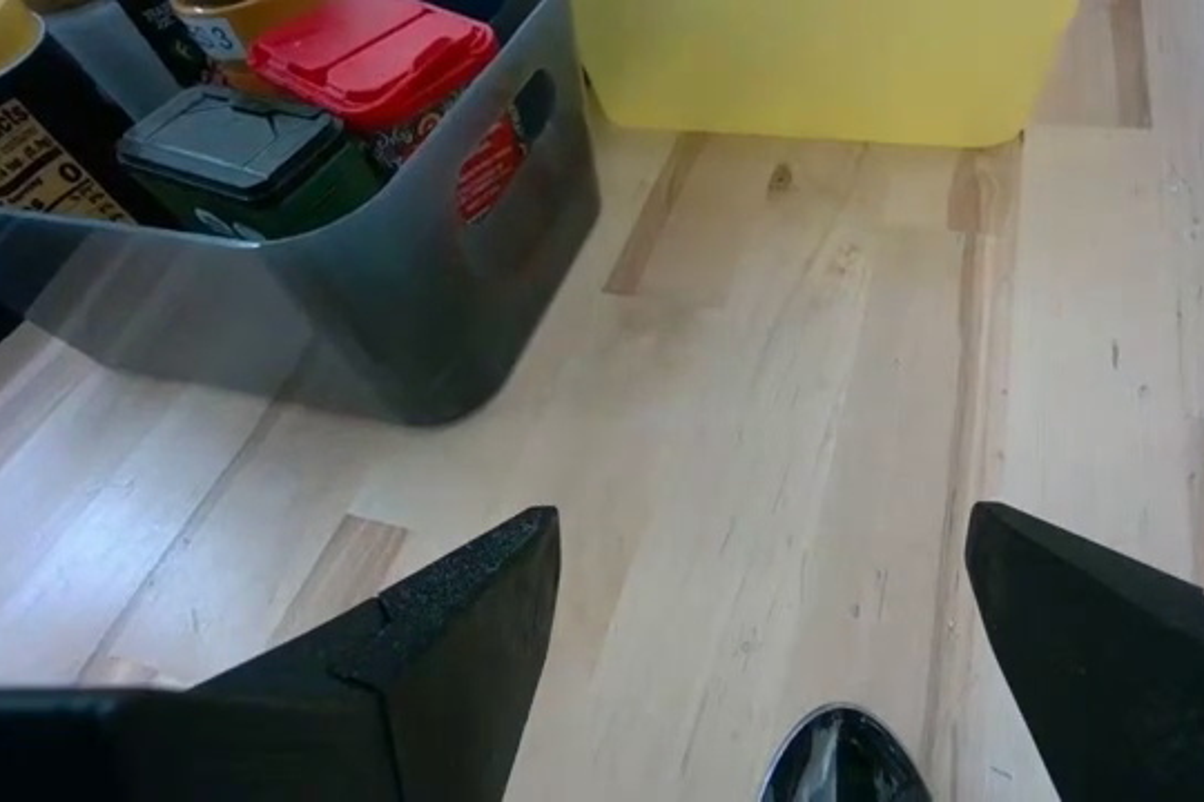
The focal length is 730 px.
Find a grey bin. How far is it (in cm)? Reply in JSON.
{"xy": [369, 315], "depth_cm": 18.0}
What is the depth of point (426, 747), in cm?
6.7
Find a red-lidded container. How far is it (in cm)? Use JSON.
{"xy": [377, 59], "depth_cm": 18.3}
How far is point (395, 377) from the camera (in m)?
0.199
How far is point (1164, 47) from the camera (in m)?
0.285
